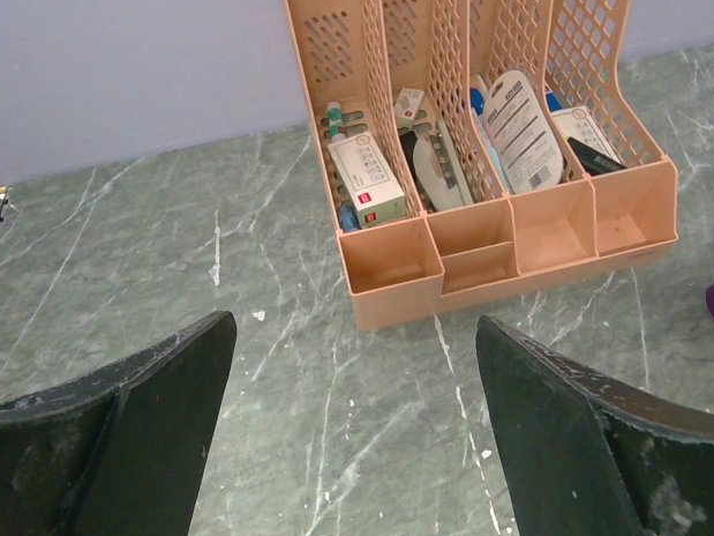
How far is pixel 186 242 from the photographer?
534 millimetres

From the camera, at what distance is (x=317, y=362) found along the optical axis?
0.450m

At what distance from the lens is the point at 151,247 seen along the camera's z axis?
53.4 cm

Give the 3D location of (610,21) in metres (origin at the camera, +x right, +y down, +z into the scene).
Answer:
(0.260, -0.252, 0.456)

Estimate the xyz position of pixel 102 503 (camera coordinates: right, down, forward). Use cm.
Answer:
(-4.0, 3.7, 7.1)

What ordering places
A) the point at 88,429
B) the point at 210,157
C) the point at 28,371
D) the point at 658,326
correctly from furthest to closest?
1. the point at 210,157
2. the point at 28,371
3. the point at 658,326
4. the point at 88,429

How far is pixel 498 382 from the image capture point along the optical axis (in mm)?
130

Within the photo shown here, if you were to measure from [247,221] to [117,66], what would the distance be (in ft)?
0.736

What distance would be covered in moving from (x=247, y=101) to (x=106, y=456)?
1.864 feet

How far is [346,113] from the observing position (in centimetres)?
59.5

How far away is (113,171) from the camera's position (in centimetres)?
59.9

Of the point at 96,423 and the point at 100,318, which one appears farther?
the point at 100,318

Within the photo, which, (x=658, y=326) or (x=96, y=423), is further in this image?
(x=658, y=326)

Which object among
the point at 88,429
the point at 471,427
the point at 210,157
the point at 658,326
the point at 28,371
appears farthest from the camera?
the point at 210,157

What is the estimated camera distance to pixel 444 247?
45.3 cm

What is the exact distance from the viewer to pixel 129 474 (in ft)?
0.262

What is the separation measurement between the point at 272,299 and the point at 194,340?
14.80 inches

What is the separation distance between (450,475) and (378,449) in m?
0.066

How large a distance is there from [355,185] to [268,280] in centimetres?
14.2

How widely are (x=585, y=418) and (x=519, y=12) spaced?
50.9 centimetres

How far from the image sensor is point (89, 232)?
553 millimetres

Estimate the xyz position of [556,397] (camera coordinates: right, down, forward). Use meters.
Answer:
(0.043, 0.028, 0.096)

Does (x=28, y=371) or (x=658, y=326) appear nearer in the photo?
(x=658, y=326)
